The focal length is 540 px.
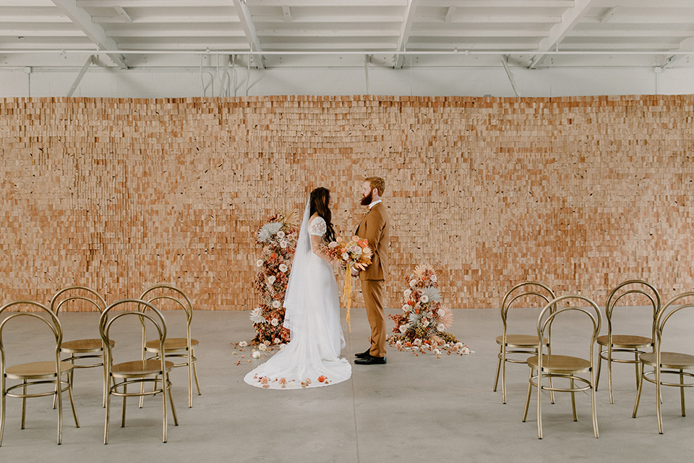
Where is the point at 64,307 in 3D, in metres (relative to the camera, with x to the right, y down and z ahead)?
(-5.18, 1.40, 9.95)

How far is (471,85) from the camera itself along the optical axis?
1062cm

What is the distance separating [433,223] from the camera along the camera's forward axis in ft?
32.0

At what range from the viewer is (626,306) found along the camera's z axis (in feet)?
32.4

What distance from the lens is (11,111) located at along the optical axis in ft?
31.9

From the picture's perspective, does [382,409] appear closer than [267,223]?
Yes

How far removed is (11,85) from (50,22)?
7.42 ft

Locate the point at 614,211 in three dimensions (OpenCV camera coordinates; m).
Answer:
(4.87, -0.36, 9.89)

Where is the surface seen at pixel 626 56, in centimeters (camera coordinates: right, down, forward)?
(548, -344, 1065)

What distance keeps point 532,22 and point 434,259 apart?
172 inches

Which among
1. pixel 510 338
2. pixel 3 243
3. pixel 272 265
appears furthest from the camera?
pixel 3 243

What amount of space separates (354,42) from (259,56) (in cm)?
178

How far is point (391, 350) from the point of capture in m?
6.52

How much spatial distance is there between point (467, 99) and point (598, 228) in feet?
11.0

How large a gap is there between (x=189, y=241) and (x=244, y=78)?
3366 mm

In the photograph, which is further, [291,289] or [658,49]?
[658,49]

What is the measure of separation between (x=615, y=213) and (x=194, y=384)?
319 inches

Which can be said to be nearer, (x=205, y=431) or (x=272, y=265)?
(x=205, y=431)

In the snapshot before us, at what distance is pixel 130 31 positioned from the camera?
9.59 meters

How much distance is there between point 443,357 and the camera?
20.3 feet

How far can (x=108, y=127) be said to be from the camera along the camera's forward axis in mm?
9758

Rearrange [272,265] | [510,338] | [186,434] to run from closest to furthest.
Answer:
[186,434] → [510,338] → [272,265]

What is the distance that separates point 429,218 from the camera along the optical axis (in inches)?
384
